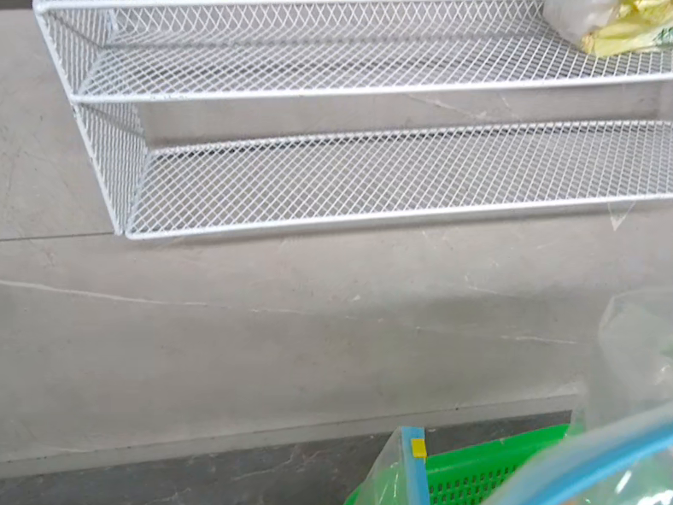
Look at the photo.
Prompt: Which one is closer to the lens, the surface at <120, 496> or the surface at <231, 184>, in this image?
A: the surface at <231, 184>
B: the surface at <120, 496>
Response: A

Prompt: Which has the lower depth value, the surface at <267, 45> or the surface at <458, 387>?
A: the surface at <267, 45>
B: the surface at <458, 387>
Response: A

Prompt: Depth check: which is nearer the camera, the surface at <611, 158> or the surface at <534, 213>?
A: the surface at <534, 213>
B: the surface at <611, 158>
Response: B

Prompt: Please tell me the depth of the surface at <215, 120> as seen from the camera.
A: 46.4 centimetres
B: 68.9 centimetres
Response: A

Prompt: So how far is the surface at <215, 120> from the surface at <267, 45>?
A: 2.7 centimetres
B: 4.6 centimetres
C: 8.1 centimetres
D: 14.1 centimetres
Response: C

